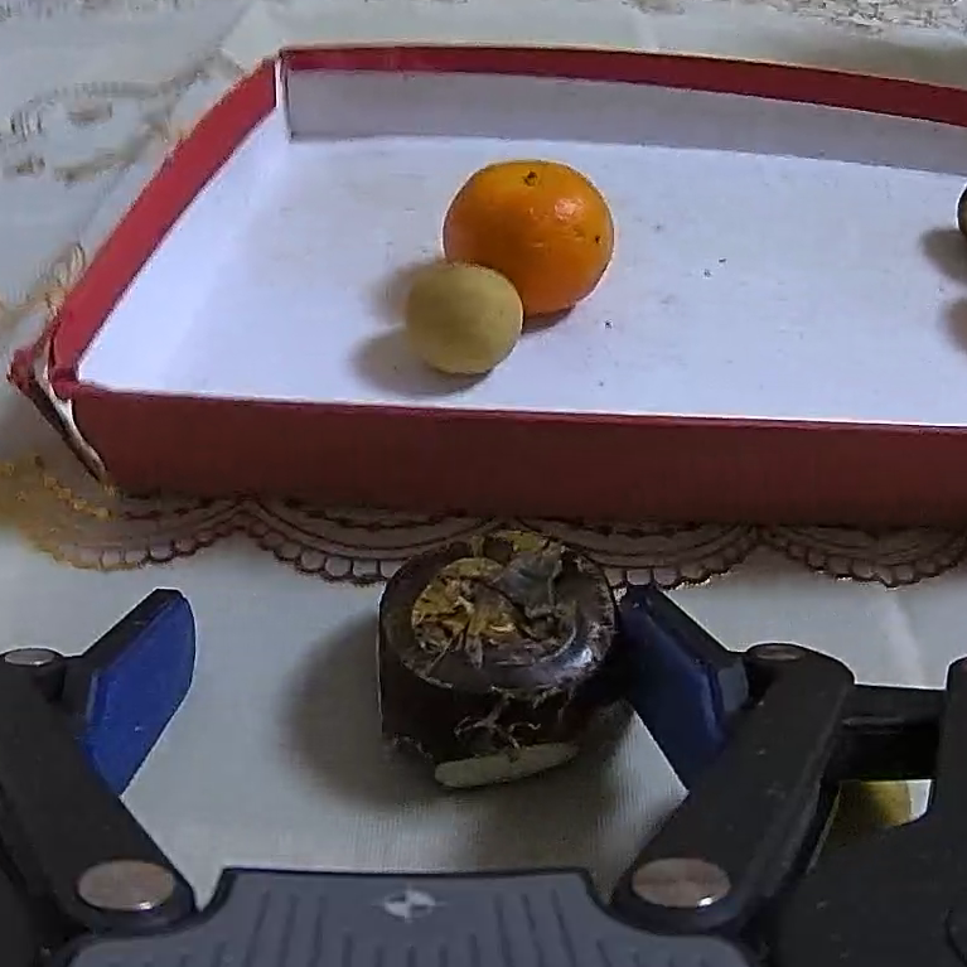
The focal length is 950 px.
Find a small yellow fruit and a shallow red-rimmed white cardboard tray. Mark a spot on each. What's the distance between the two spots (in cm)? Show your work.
Small yellow fruit: at (467, 313), depth ≈ 21.1 cm
Shallow red-rimmed white cardboard tray: at (789, 342), depth ≈ 23.0 cm
Offset across the image ≈ 8.6 cm
Depth offset = 23.0 - 21.1 = 1.9 cm
Distance = √(offset across the image² + depth offset²) = √(8.6² + 1.9²) = 8.8 cm
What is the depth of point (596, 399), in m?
0.216
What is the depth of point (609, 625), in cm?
12.7
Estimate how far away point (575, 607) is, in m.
0.130
